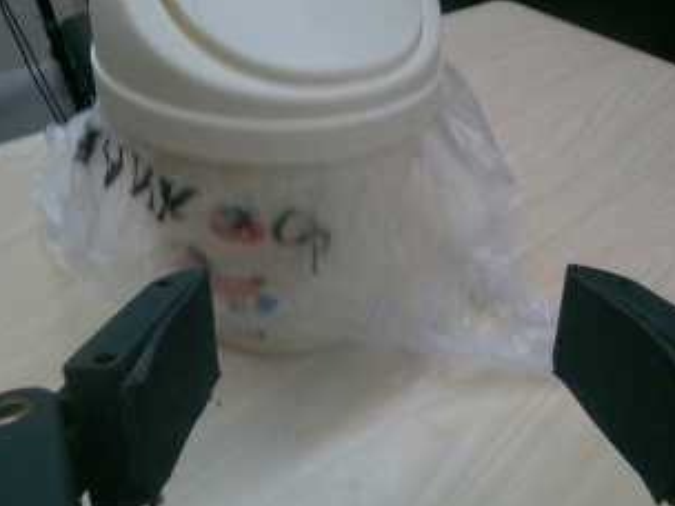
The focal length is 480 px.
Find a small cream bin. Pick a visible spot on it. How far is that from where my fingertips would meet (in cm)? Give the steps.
Where the fingertips would meet: at (381, 296), depth: about 11.4 cm
Small cream bin: at (269, 165), depth: about 15.6 cm
Ahead = object depth - fingertip depth = 15.6 - 11.4 = 4.2 cm
Right of the fingertips: about -3.2 cm
Down from the fingertips: about -4.0 cm
Total distance = sqrt(ahead^2 + right^2 + down^2) = sqrt(4.2^2 + (-3.2)^2 + (-4.0)^2) = 6.6 cm
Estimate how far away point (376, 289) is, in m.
0.211
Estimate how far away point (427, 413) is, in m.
0.232
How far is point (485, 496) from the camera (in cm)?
20.8
